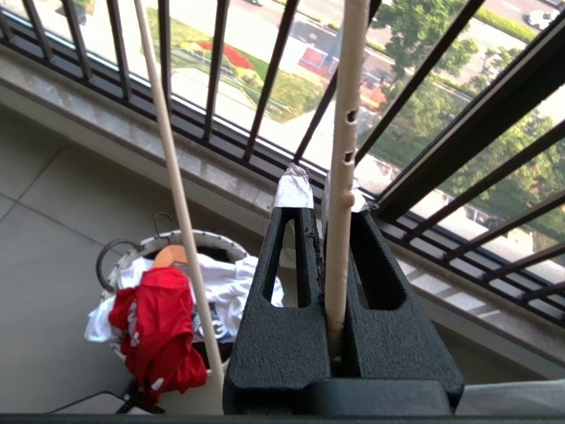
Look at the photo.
the red garment major axis length: 257 mm.
camera-to-red garment distance: 861 mm.
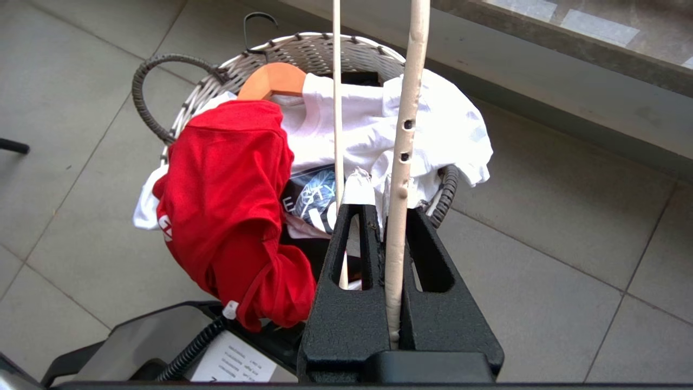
camera-to-laundry basket distance: 477 mm.
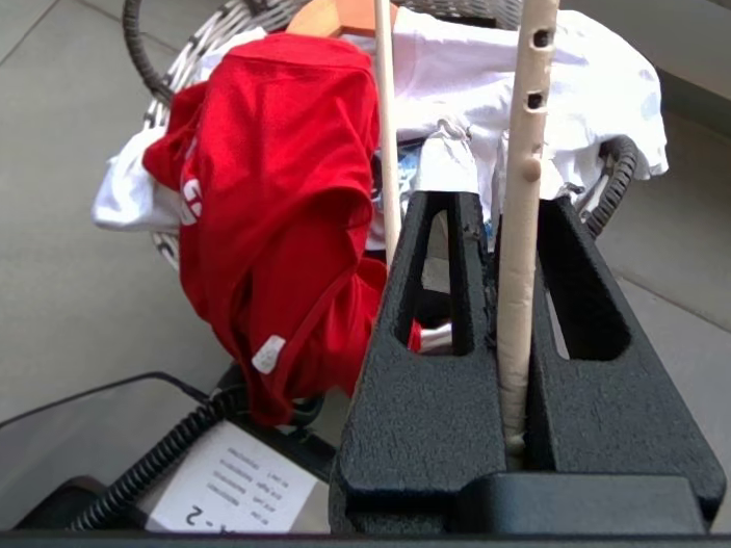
camera-to-red garment distance: 436 mm.
